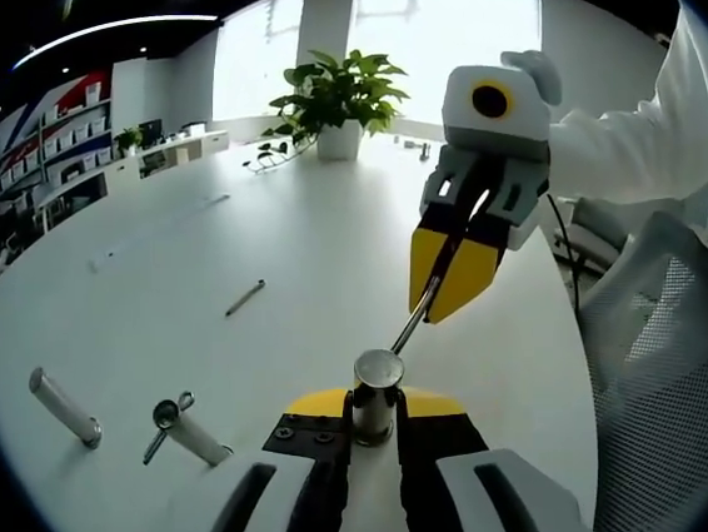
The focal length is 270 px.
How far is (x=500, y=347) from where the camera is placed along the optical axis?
18.7cm

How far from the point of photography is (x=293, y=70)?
61.9 centimetres

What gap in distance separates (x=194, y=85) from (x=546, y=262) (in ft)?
16.990

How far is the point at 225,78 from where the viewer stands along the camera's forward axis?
2.856 m

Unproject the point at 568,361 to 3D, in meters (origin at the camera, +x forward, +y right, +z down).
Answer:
(0.166, 0.189, 0.083)

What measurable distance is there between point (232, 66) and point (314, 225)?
4074 millimetres

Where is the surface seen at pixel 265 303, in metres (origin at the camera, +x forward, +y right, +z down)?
(0.221, -0.077, 0.032)

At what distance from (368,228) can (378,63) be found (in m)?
0.585

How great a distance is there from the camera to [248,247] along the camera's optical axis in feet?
0.985

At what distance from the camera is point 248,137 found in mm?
3148

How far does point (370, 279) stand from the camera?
257 mm

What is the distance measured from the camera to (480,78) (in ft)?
0.387

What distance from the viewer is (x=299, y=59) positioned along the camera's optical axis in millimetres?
2227

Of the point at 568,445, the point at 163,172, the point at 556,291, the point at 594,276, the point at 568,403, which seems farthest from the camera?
the point at 594,276

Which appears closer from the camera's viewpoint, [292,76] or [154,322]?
[154,322]

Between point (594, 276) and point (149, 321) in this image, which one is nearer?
point (149, 321)

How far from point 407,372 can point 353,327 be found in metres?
0.056

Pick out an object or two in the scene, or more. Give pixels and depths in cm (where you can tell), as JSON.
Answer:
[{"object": "short metal pin", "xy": [378, 378], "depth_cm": 9.6}, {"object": "potted plant", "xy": [338, 95], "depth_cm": 64.3}, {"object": "thin cotter pin", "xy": [412, 322]}, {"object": "loose cotter pin", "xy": [244, 298], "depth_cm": 22.2}]
